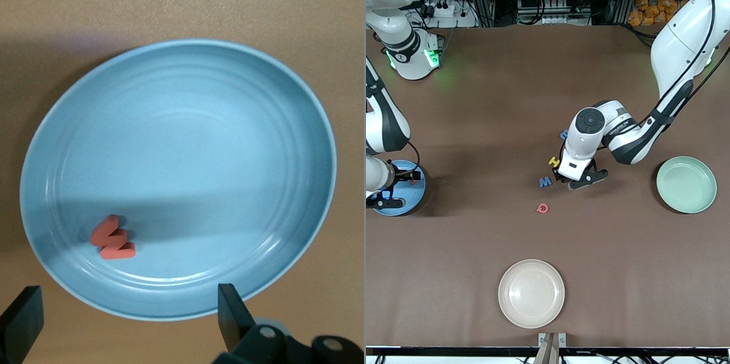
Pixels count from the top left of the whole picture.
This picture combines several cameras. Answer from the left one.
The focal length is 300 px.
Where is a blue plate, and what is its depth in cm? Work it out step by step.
Position in the image: (272, 148)
Endpoints: (28, 240), (327, 118)
Apparent size = sqrt((327 - 28)^2 + (240 - 118)^2) = 323 px
True size ≈ 19.1 cm
Depth = focal length * true size / apparent size = 300 * 19.1 / 323 = 17.7 cm
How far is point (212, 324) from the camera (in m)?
0.274
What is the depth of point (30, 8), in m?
0.152
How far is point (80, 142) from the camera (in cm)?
17.6
